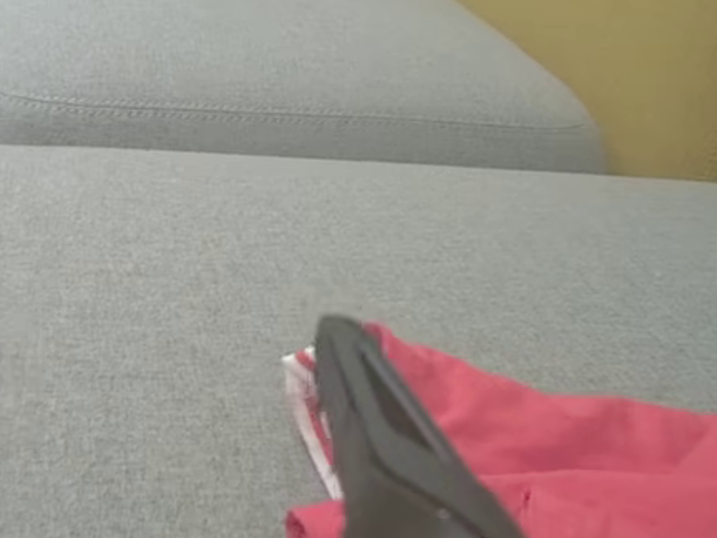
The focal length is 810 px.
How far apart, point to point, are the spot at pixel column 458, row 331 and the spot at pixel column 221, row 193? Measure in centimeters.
14.1 centimetres

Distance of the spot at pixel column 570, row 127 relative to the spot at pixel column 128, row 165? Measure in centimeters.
44.4 centimetres

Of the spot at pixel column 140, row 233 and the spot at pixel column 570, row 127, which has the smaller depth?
the spot at pixel column 140, row 233

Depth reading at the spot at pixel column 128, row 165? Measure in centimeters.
41.6 centimetres

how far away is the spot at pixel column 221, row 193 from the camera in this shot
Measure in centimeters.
40.3 centimetres

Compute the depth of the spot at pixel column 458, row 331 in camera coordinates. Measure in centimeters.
33.1 centimetres

